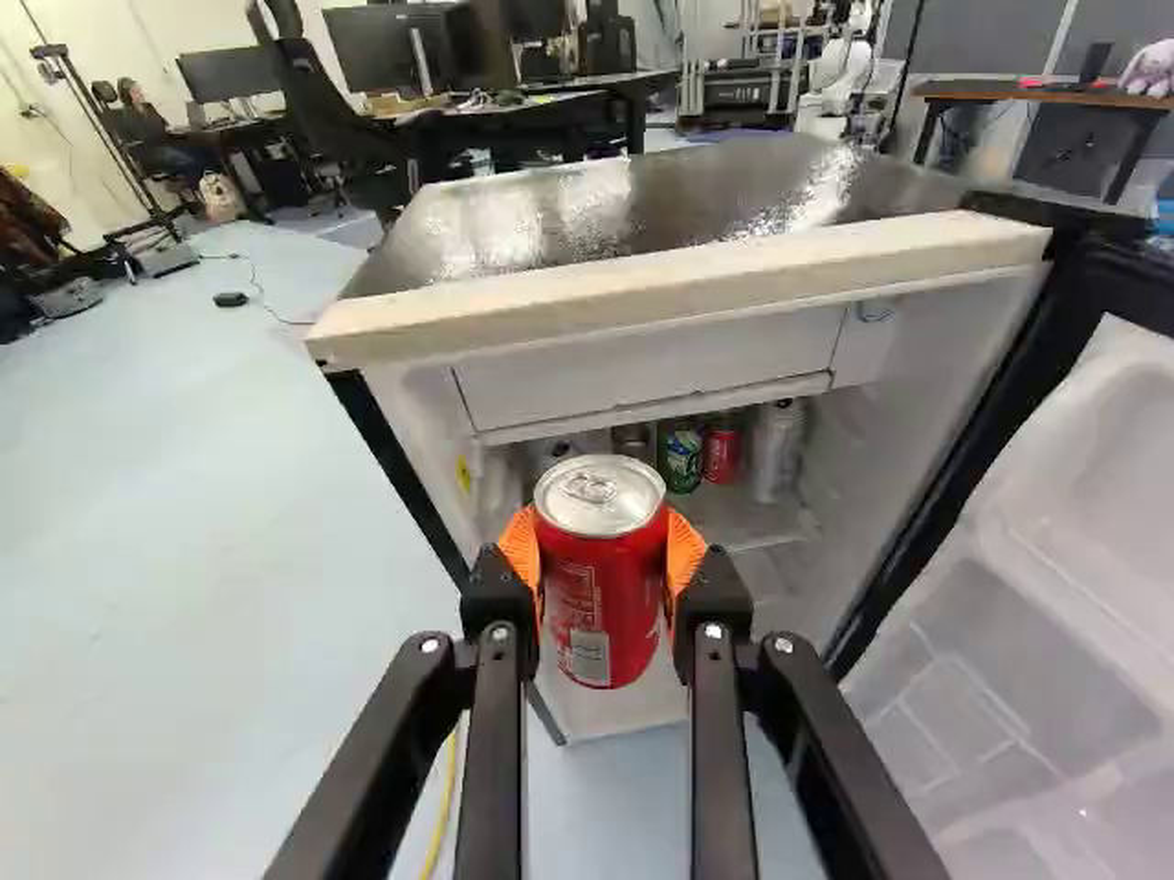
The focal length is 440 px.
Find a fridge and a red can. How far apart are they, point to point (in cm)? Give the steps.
Fridge: at (963, 541), depth ≈ 31.1 cm
Red can: at (600, 523), depth ≈ 16.6 cm
Offset in the image plane ≈ 26.1 cm
Depth offset = 31.1 - 16.6 = 14.5 cm
Total distance = sqrt(offset in the image plane^2 + depth offset^2) = sqrt(26.1^2 + 14.5^2) = 29.9 cm
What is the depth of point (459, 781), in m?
0.737
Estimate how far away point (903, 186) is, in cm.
33.5
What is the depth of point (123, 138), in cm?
373.2
